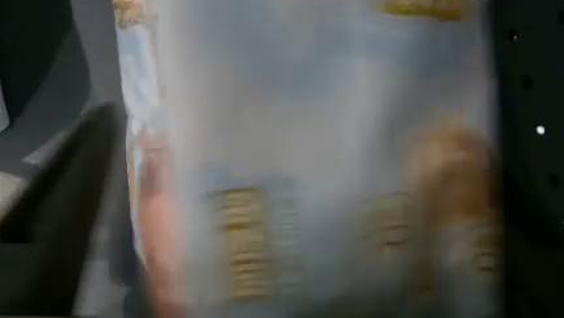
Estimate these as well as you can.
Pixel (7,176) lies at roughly 14.2 cm from the camera.
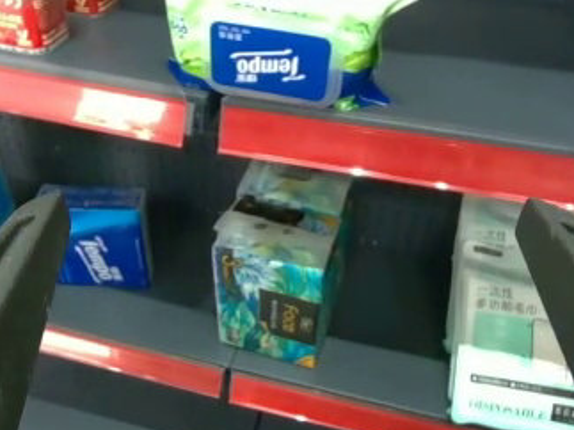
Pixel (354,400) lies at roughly 72.3 cm from the camera.
